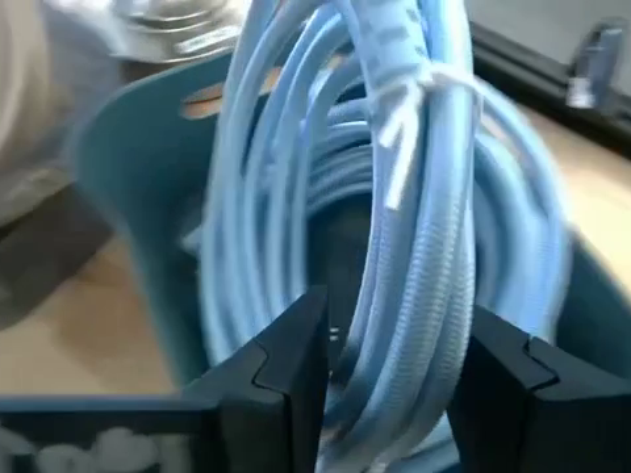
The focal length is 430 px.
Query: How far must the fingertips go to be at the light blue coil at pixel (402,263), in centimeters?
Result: It's 3.7 cm.
